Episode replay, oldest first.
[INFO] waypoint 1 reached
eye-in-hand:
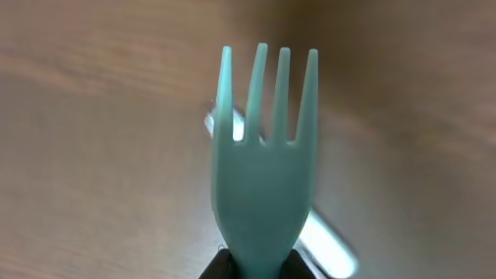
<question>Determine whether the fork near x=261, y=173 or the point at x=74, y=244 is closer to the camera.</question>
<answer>The fork near x=261, y=173</answer>
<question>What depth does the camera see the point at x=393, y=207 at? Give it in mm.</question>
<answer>Around 230 mm</answer>
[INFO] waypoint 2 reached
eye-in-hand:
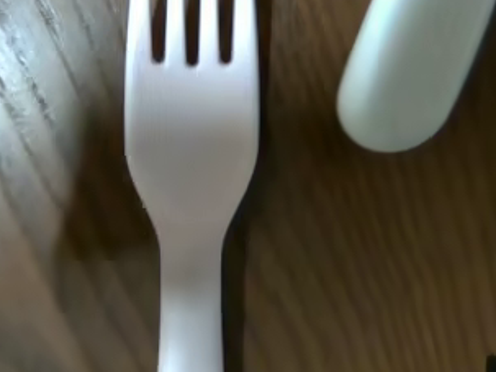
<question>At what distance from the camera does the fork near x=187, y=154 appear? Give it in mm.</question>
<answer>Around 106 mm</answer>
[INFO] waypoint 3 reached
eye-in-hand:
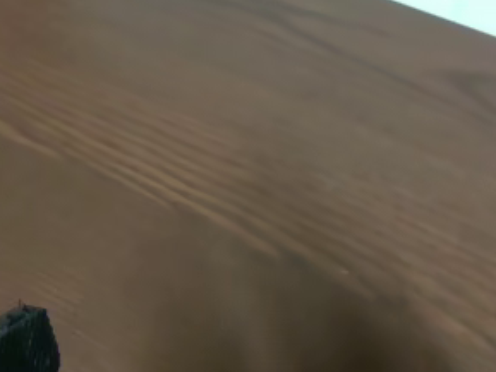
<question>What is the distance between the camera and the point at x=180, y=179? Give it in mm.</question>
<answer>Around 382 mm</answer>
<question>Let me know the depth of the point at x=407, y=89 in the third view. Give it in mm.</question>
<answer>Around 468 mm</answer>
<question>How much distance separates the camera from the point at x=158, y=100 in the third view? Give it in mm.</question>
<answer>Around 431 mm</answer>
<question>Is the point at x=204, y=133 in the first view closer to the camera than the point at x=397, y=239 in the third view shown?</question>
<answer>Yes</answer>
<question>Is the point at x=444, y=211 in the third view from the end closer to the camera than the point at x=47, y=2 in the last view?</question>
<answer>Yes</answer>
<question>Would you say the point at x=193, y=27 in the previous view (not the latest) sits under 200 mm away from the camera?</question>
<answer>Yes</answer>
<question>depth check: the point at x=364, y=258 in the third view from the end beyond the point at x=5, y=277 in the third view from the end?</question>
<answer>No</answer>
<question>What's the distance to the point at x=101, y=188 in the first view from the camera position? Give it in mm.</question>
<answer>Around 269 mm</answer>
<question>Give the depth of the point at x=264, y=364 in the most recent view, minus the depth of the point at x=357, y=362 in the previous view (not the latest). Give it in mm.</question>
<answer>168 mm</answer>
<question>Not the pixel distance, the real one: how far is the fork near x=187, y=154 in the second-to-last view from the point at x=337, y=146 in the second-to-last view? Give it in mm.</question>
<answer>Around 31 mm</answer>
